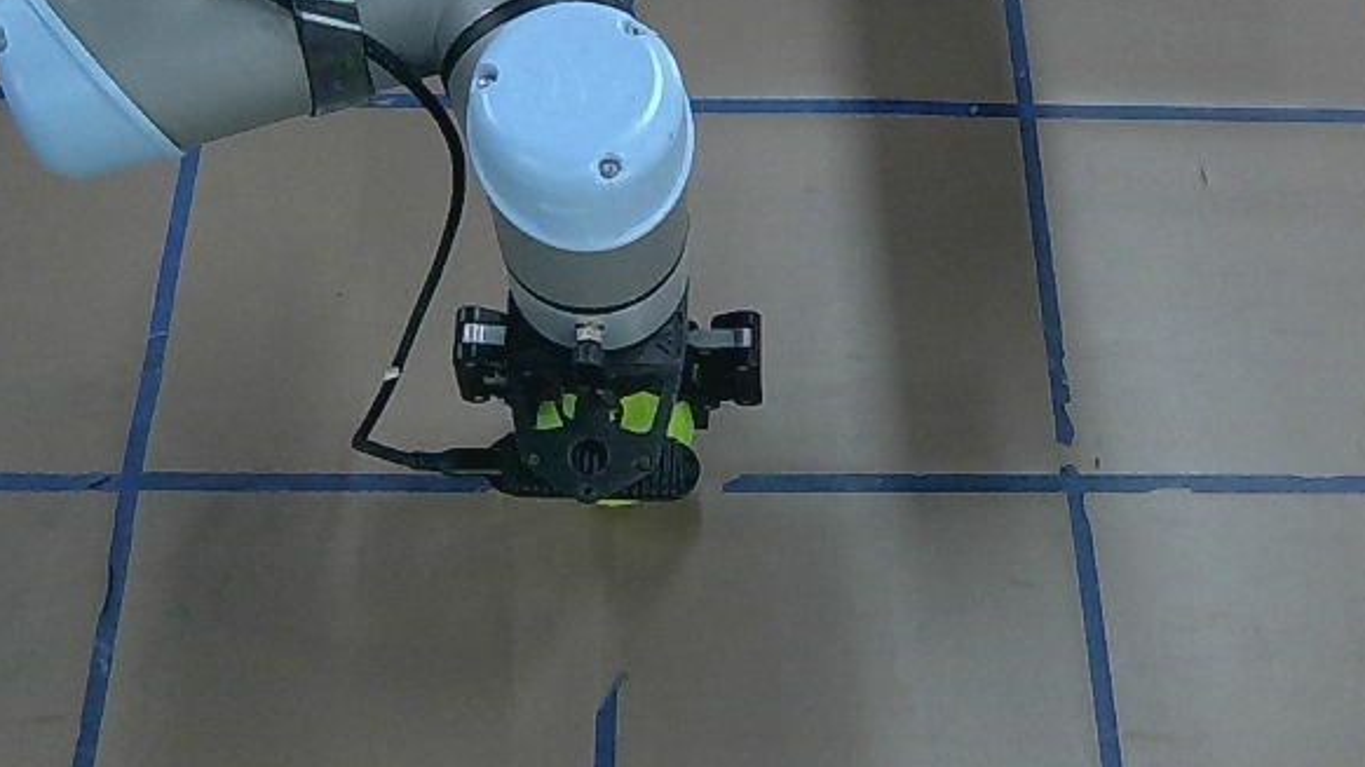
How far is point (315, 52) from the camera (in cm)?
59.2
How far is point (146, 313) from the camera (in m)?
0.89
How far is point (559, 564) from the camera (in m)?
0.83
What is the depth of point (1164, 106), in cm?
98.8
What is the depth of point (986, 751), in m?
0.79
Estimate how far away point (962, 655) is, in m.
0.82
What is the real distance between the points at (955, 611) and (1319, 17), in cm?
46.4
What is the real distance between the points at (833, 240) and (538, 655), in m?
0.28
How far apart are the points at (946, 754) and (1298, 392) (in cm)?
28.5
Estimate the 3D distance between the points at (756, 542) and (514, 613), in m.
0.13
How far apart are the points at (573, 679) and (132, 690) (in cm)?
21.3
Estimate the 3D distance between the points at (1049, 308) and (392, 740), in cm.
41.7
